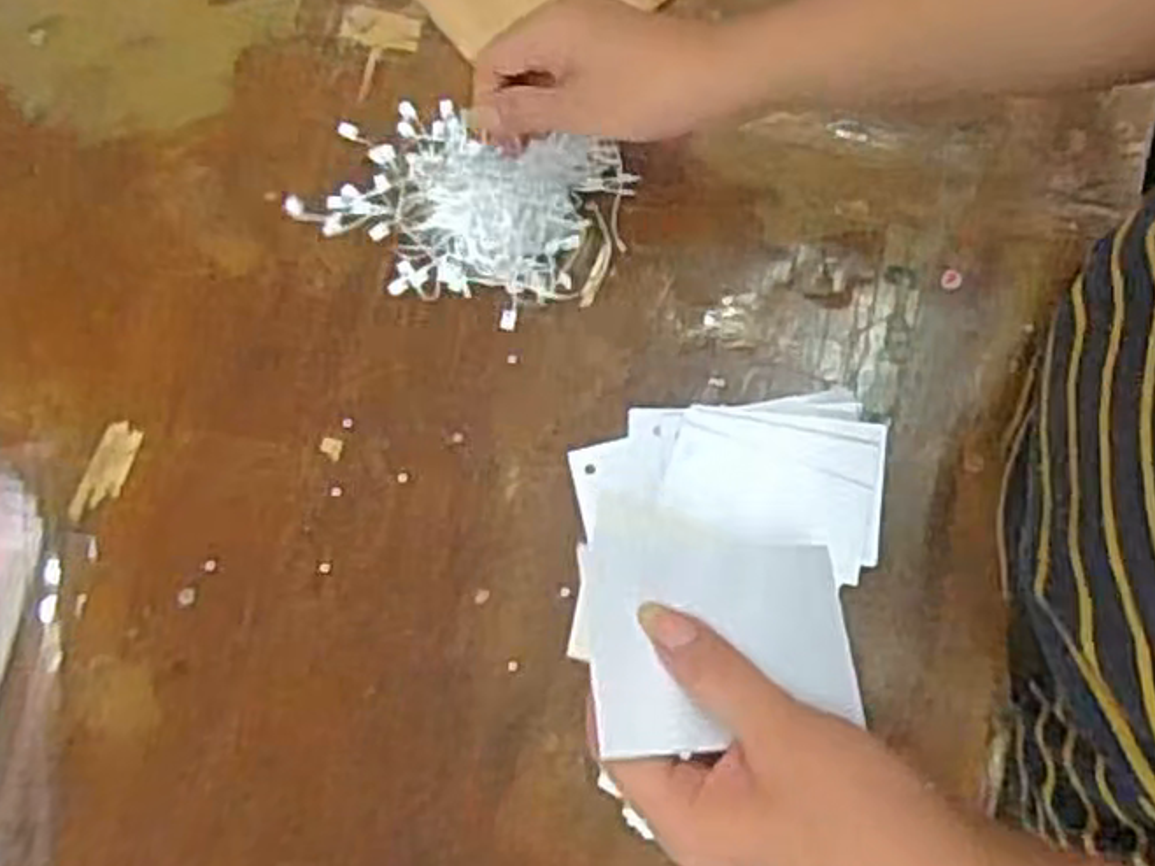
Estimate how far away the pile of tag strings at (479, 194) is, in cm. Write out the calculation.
Edges: (285, 201), (599, 282)
True size ~ 17.4 cm
Apparent size = sqrt((599 - 285)**2 + (282 - 201)**2) = 324 px
Focal length ~ 1170 px
Distance = focal length * true size / apparent size = 1170 * 17.4 / 324 = 62.8 cm
